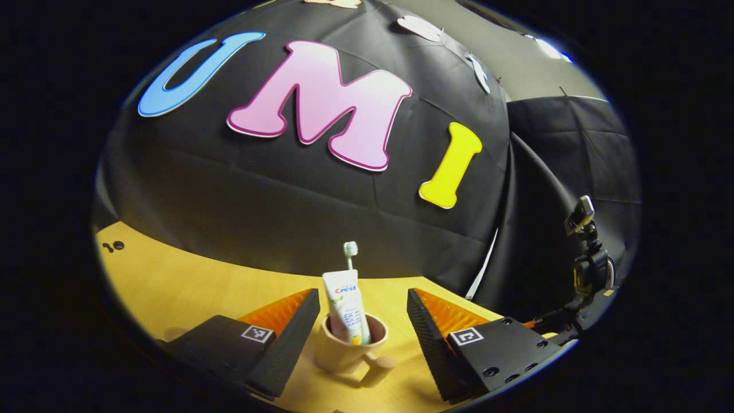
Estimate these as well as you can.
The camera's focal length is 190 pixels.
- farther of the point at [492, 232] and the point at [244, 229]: the point at [492, 232]
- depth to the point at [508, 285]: 55 centimetres
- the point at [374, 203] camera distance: 45 centimetres
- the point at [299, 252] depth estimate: 41 centimetres
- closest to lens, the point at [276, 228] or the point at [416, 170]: the point at [276, 228]
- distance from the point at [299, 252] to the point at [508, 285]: 82 centimetres
